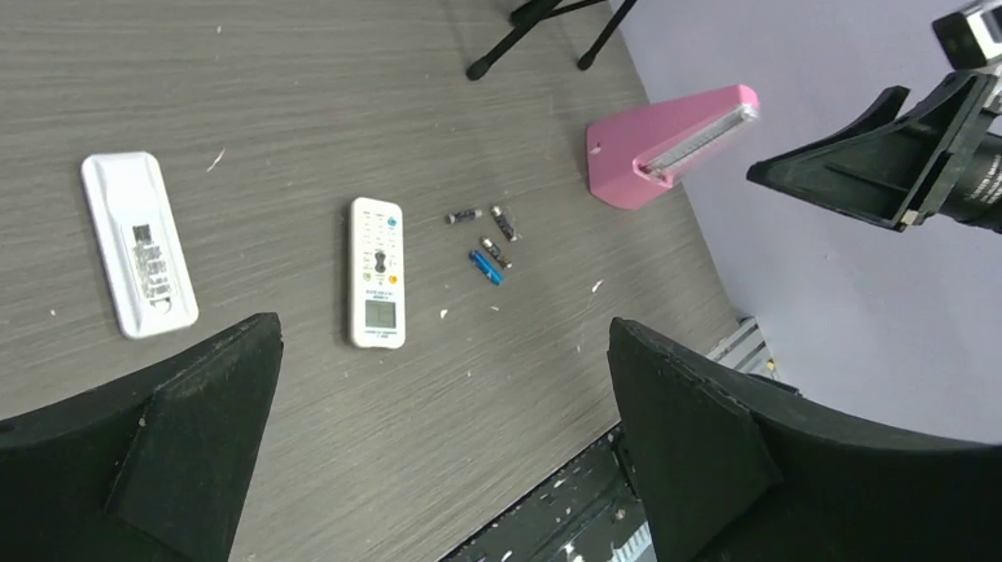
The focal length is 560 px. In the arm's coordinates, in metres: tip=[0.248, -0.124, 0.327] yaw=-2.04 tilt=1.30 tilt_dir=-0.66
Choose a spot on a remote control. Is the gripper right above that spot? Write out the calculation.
Remote control: pixel (377, 295)
Going straight down, the gripper lands at: (195, 410)
Offset right in the image ~ 0.127 m
Offset up in the image ~ 0.099 m
Image right, in the arm's axes = (cos(yaw), sin(yaw)) = (cos(-2.04), sin(-2.04)) = (-0.452, -0.892)
Image up, in the arm's axes = (-sin(yaw), cos(yaw)) = (0.892, -0.452)
Move = offset right * image right + offset up * image up = 0.127 * (-0.452, -0.892) + 0.099 * (0.892, -0.452) = (0.031, -0.158) m
Target = tip + move = (0.248, -0.124) + (0.031, -0.158) = (0.279, -0.282) m
Length of the move = sqrt(0.031**2 + (-0.158)**2) = 0.161 m
Lined up (within 0.02 m)? 0.161 >= 0.02, so no
